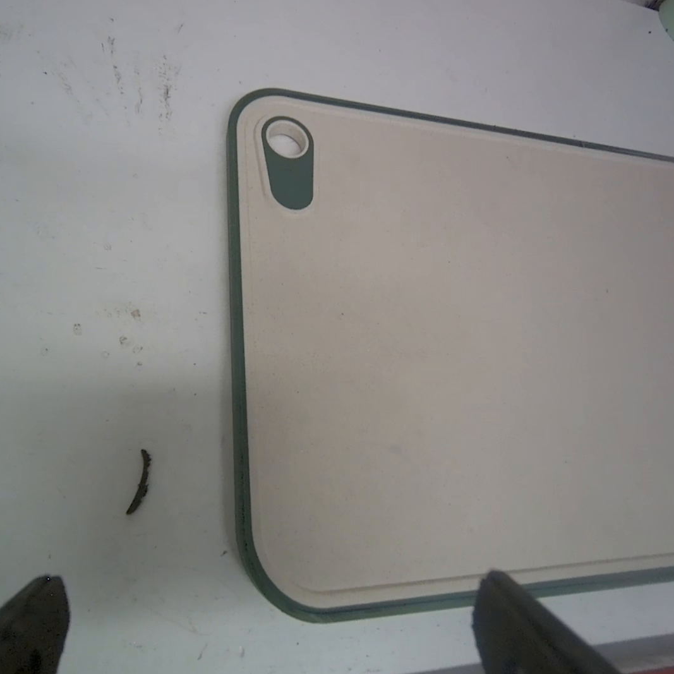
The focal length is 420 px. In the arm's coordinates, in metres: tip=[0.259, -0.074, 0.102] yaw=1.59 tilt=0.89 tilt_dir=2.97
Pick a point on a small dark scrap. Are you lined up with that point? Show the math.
Small dark scrap: pixel (142, 488)
Going straight down, the gripper lands at: (224, 568)
Error right in the picture ≈ -0.036 m
Error up in the picture ≈ 0.030 m
Picture right, in the arm's axes = (cos(yaw), sin(yaw)) = (cos(1.59), sin(1.59)) = (-0.019, 1.000)
Picture up, in the arm's axes = (-sin(yaw), cos(yaw)) = (-1.000, -0.019)
Move = error right * picture right + error up * picture up = -0.036 * (-0.019, 1.000) + 0.030 * (-1.000, -0.019) = (-0.029, -0.037) m
New position = tip + move = (0.259, -0.074) + (-0.029, -0.037) = (0.230, -0.111) m
Length of the move = sqrt((-0.029)^2 + (-0.037)^2) = 0.047 m
Lined up (within 0.02 m)? 0.047 >= 0.02, so no
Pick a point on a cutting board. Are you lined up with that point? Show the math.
Cutting board: pixel (525, 393)
Going straight down, the gripper lands at: (224, 568)
Error right in the picture ≈ 0.168 m
Error up in the picture ≈ 0.082 m
Picture right, in the arm's axes = (cos(yaw), sin(yaw)) = (cos(1.59), sin(1.59)) = (-0.019, 1.000)
Picture up, in the arm's axes = (-sin(yaw), cos(yaw)) = (-1.000, -0.019)
Move = error right * picture right + error up * picture up = 0.168 * (-0.019, 1.000) + 0.082 * (-1.000, -0.019) = (-0.085, 0.166) m
New position = tip + move = (0.259, -0.074) + (-0.085, 0.166) = (0.174, 0.092) m
Length of the move = sqrt((-0.085)^2 + 0.166^2) = 0.186 m
Lined up (within 0.02 m)? 0.186 >= 0.02, so no
